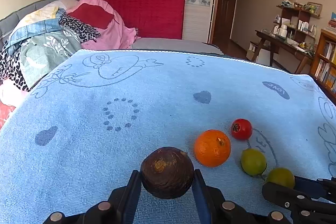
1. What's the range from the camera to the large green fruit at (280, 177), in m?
0.133 metres
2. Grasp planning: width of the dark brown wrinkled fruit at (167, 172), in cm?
3.9 centimetres
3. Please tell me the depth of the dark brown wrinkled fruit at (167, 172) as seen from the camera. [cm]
11.1 centimetres
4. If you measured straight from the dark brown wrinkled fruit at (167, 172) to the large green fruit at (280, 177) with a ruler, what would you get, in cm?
11.6 centimetres
